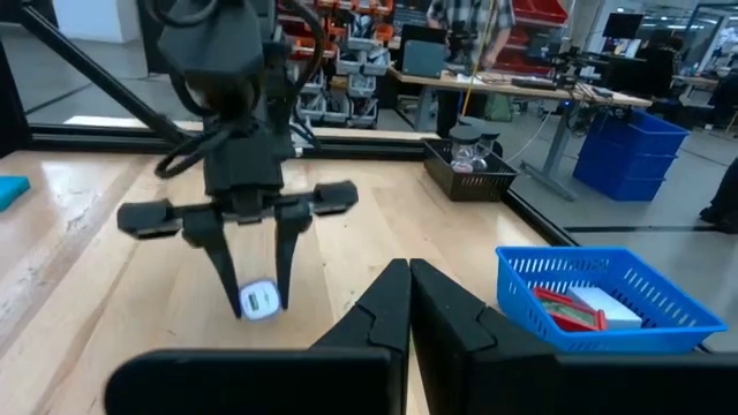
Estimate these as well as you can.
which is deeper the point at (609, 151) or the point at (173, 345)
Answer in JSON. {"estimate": "point at (609, 151)"}
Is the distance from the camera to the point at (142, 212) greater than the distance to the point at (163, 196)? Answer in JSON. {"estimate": false}
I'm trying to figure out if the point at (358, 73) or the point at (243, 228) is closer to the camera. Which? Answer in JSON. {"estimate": "point at (243, 228)"}
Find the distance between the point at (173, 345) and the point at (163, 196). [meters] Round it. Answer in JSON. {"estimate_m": 0.26}
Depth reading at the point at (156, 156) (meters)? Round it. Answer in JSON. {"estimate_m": 0.59}
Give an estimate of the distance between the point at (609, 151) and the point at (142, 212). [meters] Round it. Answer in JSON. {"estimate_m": 3.38}
